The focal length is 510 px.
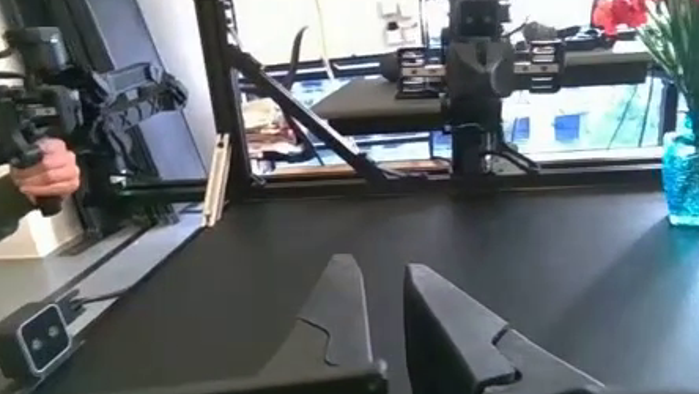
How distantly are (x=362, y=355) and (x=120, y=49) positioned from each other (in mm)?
3271

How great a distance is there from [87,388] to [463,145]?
1.800 ft

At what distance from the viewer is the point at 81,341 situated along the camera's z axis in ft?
1.490

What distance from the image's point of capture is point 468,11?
1.855 feet

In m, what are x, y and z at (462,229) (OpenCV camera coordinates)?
(0.136, 0.039, 0.616)

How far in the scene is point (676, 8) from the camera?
19.06 inches

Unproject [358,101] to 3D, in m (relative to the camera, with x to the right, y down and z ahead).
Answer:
(0.023, -0.240, 1.295)

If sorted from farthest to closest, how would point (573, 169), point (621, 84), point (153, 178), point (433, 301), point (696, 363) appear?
point (621, 84) → point (153, 178) → point (573, 169) → point (696, 363) → point (433, 301)

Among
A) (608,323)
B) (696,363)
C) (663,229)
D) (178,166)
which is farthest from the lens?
(178,166)

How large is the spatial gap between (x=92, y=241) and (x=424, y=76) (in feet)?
10.067

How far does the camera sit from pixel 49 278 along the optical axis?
266.0 cm

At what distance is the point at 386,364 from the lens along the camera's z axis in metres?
0.065

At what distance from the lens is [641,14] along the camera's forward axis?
0.500 m

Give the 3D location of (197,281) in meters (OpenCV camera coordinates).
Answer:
(-0.164, 0.091, 0.558)

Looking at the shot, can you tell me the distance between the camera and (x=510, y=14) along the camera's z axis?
58.2 cm

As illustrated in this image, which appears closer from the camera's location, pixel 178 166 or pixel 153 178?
pixel 153 178

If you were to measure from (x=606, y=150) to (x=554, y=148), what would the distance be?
0.078 meters

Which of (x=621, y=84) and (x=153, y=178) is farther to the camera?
(x=621, y=84)

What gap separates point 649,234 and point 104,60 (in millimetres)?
2927

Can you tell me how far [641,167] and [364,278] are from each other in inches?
18.06

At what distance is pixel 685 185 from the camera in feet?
1.833

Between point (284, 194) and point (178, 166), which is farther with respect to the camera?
point (178, 166)

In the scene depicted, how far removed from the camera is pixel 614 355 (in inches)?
14.55
